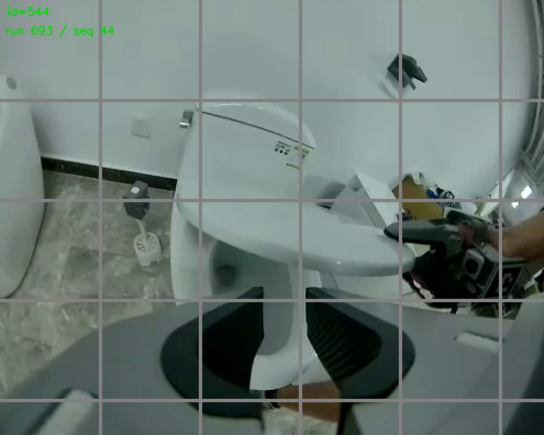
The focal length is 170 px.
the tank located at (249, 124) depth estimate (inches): 16.8
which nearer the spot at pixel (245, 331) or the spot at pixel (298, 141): spot at pixel (245, 331)
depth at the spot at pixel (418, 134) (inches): 34.4
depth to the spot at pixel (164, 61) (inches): 17.4
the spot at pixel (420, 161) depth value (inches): 43.0
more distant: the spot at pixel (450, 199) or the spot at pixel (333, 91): spot at pixel (450, 199)
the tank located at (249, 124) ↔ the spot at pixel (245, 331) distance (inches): 18.2
